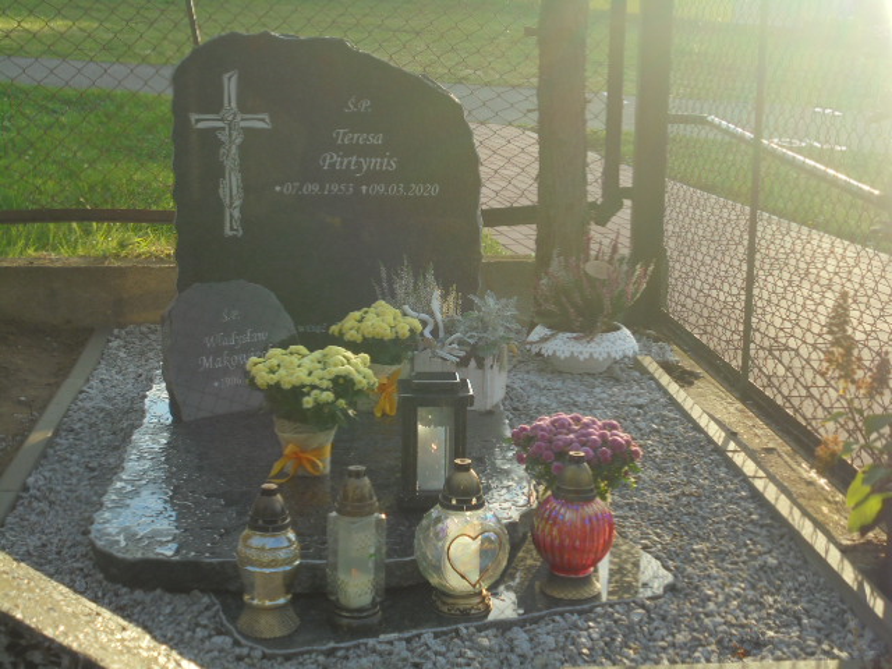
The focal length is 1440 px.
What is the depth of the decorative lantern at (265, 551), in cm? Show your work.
Opposite edges: (268, 482), (268, 639)
Physical span ≈ 28.8 cm
Span in pixels = 639 - 482 = 157 px
Distance from the camera = focal length * physical span / span in pixels = 1440 * 28.8 / 157 = 264.2 cm
